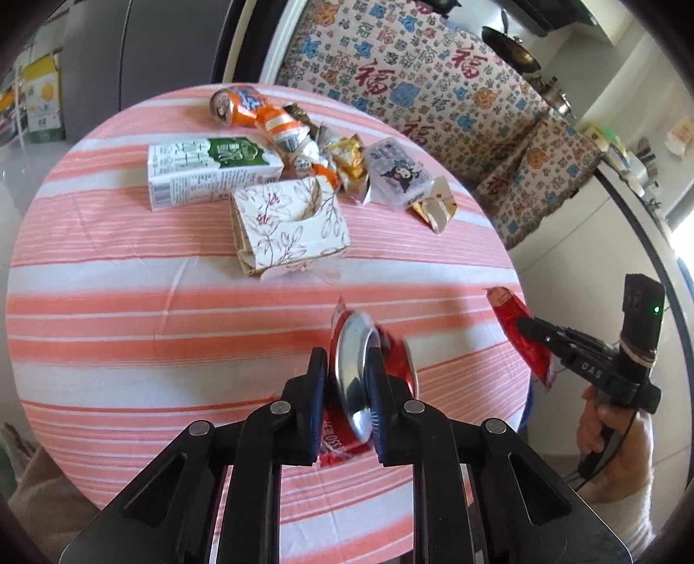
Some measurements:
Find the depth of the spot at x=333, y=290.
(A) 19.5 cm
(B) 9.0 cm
A
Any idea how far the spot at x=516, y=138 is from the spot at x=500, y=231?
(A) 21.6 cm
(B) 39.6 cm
B
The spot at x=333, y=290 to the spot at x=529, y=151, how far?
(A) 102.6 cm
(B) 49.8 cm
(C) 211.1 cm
A
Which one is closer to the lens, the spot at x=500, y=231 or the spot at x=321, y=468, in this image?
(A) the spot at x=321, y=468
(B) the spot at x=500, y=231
A
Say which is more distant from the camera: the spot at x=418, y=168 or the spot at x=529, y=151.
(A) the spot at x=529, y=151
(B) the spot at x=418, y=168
A
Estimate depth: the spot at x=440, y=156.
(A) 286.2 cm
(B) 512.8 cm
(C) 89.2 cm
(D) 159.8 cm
C
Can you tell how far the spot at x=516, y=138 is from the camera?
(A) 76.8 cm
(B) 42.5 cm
A
